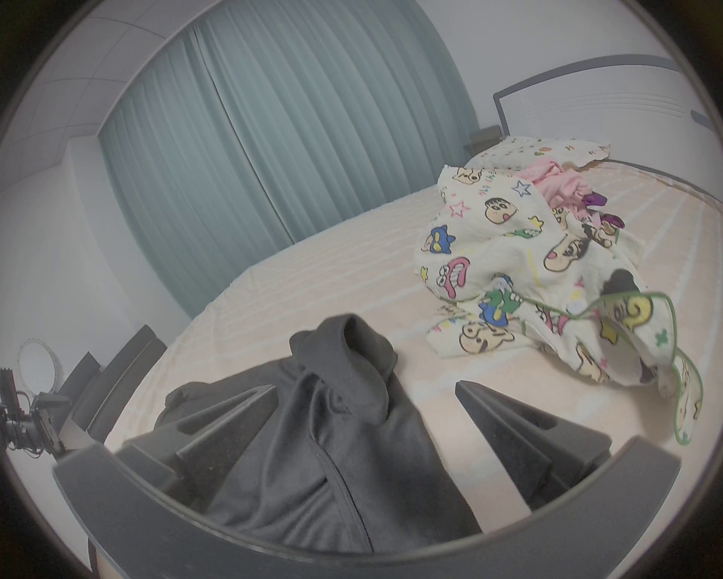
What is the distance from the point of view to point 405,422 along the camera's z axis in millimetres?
132

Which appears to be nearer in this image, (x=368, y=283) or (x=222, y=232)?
(x=368, y=283)

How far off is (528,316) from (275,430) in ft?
0.849

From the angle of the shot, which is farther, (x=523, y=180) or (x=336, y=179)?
(x=336, y=179)

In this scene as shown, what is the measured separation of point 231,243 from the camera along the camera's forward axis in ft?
4.819

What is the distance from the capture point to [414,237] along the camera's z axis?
0.448m

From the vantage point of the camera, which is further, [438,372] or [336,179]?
[336,179]

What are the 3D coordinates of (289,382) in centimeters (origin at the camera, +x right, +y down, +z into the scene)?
(-8.6, 11.0, 21.3)

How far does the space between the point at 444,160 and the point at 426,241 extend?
4.829ft

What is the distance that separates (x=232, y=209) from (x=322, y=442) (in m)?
1.736

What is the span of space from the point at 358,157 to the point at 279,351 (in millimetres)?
1392

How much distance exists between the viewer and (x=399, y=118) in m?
1.082

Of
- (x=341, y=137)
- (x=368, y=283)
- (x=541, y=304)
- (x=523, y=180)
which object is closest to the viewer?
(x=541, y=304)

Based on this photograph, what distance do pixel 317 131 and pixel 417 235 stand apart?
48.91 inches

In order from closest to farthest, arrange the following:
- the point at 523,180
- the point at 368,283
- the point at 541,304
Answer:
the point at 541,304 → the point at 523,180 → the point at 368,283

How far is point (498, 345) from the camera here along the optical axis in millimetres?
147

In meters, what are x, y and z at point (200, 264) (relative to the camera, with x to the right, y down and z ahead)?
(-1.549, -0.249, 1.548)

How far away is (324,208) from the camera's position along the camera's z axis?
1.387 m

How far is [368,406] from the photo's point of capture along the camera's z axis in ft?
0.442

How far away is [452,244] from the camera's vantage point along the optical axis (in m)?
0.232

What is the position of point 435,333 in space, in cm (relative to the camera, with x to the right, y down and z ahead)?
(7.1, 4.1, 17.5)

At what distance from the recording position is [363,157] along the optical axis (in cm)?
121.5

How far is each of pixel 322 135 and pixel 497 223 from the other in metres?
1.431
